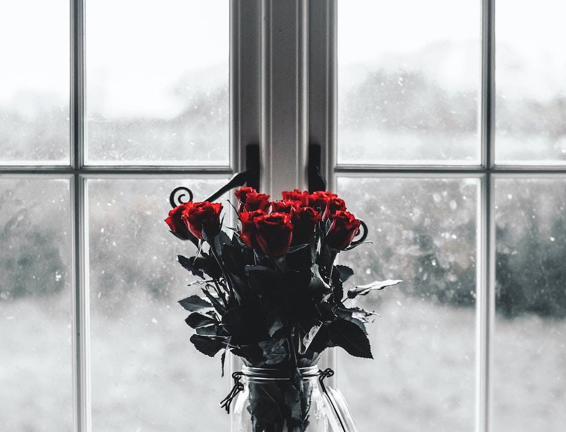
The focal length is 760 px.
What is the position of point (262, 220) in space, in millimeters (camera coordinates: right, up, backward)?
(-26, -5, -958)

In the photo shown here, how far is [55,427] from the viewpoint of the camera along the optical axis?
4.19 ft

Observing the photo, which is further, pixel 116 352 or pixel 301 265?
pixel 116 352

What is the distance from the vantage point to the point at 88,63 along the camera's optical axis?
1.27m

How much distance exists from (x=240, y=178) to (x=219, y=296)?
0.75 ft

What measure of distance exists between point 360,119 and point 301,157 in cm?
12

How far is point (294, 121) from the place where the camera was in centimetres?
124

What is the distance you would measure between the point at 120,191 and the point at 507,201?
65 centimetres

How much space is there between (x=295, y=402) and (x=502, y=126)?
1.92ft

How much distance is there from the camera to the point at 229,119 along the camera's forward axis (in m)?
1.26

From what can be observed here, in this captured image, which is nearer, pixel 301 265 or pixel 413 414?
pixel 301 265

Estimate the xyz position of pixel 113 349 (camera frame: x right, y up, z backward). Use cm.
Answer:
(-28, -22, -127)

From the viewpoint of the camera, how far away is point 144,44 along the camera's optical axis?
1271 millimetres

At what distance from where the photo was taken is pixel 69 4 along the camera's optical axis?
1.26 metres

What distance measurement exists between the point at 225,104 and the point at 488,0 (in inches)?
18.5

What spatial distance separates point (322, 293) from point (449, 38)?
52 cm

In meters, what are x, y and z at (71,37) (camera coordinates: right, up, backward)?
(-0.35, 0.29, -1.26)

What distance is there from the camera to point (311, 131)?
1.25m

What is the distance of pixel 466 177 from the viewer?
4.17 feet

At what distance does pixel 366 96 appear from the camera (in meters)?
1.28
